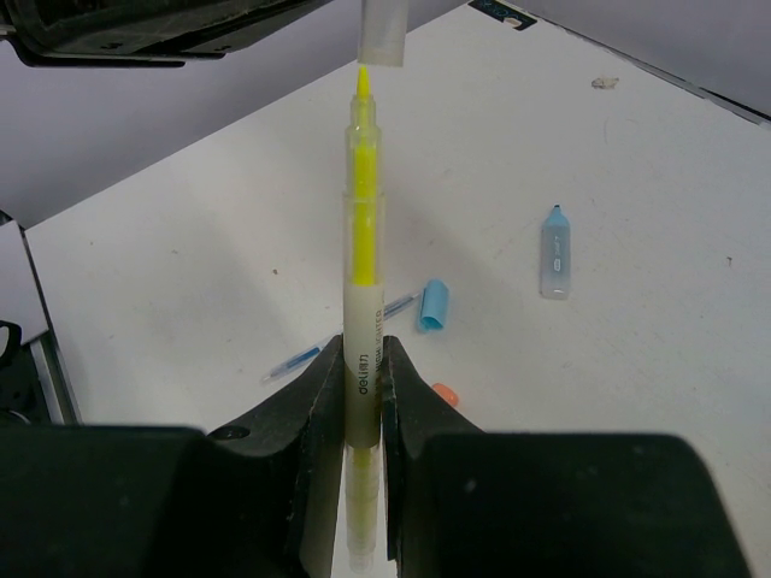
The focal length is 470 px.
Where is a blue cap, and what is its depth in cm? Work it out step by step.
Location: (431, 316)
Opposite edges: (429, 330), (439, 280)
Size in the image = √((439 - 429)² + (330 - 280)²) = 51 px
True size ≈ 4.4 cm
Depth = focal length · true size / size in the image = 470 · 4.4 / 51 = 40.5 cm
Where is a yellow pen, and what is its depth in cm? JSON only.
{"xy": [363, 283], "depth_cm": 11.0}
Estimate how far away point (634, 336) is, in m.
0.38
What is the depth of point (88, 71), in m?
0.52
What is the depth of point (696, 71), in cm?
54.6
